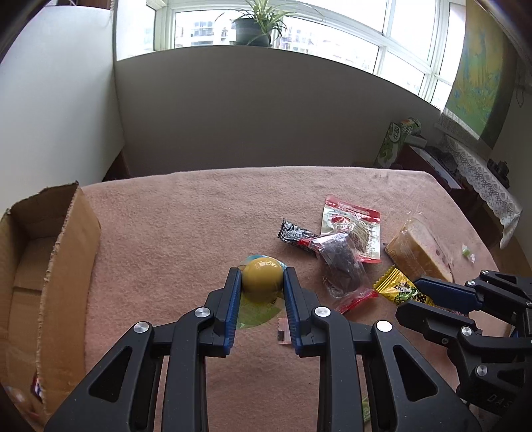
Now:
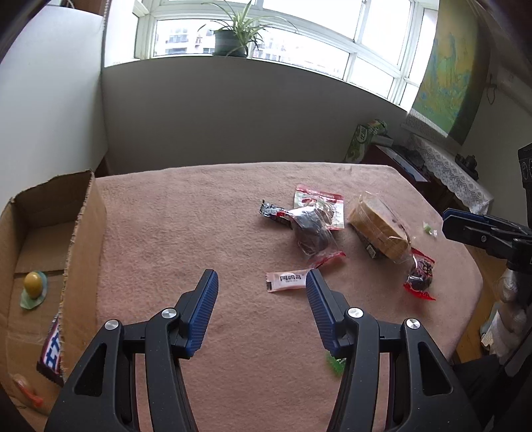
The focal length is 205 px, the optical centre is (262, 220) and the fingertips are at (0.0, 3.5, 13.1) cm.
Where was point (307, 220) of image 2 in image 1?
[337, 254]
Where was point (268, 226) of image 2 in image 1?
[288, 254]
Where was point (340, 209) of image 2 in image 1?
[377, 232]
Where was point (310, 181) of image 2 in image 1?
[341, 191]
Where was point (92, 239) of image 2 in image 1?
[77, 265]
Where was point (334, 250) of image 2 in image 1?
[366, 289]
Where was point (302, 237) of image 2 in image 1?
[329, 274]
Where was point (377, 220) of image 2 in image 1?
[421, 256]
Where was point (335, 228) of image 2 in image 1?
[370, 259]
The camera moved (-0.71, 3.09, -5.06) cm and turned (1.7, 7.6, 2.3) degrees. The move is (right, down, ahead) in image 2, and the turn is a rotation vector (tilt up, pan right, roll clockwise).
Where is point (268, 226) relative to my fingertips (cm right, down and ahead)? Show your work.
Same point in image 1: (288, 254)
Lens distortion: small
Without the rotation = (288, 254) rotated by (-1.7, -7.6, -2.3) degrees = (262, 259)
Parallax in y = 259 - 226 = 33 px
Pixels from centre = 259 - 220 = 39 px
Depth = (focal length * move down - pixels from centre * move ahead) / parallax = (205 * 3.09 - 39 * (-5.06)) / 33 = (633.45 - (-197.34)) / 33 = 830.79 / 33 = 25.2 cm
Right of the camera = (x - centre x) * depth / focal length = (268 - 262) * 25.2 / 205 = 0.7 cm
Down from the camera = (y - centre y) * depth / focal length = (226 - 220) * 25.2 / 205 = 0.7 cm
From the fingertips = (right, down, depth) - fingertips = (0.7, 0.7, 25.2) - (0.0, 3.5, 13.1) = (0.7, -2.8, 12.1) cm
If I closed now, would that point be between the fingertips? no
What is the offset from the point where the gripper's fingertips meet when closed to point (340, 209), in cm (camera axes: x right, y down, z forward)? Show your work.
Same point in image 1: (377, 232)
Lens distortion: noticeable, but triangulation still works here
Without the rotation = (377, 232) rotated by (-1.7, -7.6, -2.3) degrees = (344, 233)
Parallax in y = 233 - 209 = 24 px
Pixels from centre = 233 - 220 = 13 px
Depth = (focal length * move down - pixels from centre * move ahead) / parallax = (205 * 3.09 - 13 * (-5.06)) / 24 = (633.45 - (-65.78)) / 24 = 699.23 / 24 = 29.1 cm
Right of the camera: about 11.8 cm
Down from the camera: about -1.6 cm
From the fingertips = (right, down, depth) - fingertips = (11.8, -1.6, 29.1) - (0.0, 3.5, 13.1) = (11.8, -5.1, 16.0) cm
If I closed now, would that point be between the fingertips? no
